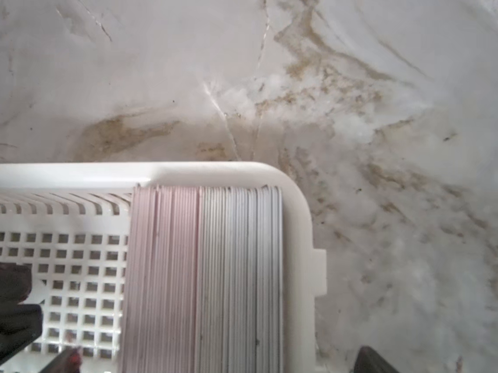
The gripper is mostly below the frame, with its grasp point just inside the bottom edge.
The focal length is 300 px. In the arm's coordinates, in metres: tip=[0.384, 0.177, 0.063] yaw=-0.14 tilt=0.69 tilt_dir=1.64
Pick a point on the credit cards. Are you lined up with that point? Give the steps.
Credit cards: pixel (198, 300)
Going straight down, the gripper lands at: (219, 365)
Offset right in the picture ≈ -0.005 m
Offset up in the picture ≈ 0.020 m
Picture right, in the arm's axes = (cos(yaw), sin(yaw)) = (cos(-0.14), sin(-0.14)) = (0.990, -0.140)
Picture up, in the arm's axes = (-sin(yaw), cos(yaw)) = (0.140, 0.990)
Move = offset right × picture right + offset up × picture up = -0.005 × (0.990, -0.140) + 0.020 × (0.140, 0.990) = (-0.002, 0.021) m
Target = tip + move = (0.384, 0.177) + (-0.002, 0.021) = (0.382, 0.198) m
Distance to move = √((-0.002)² + 0.021²) = 0.021 m
Lined up (within 0.02 m)? 0.021 ≥ 0.02, so no
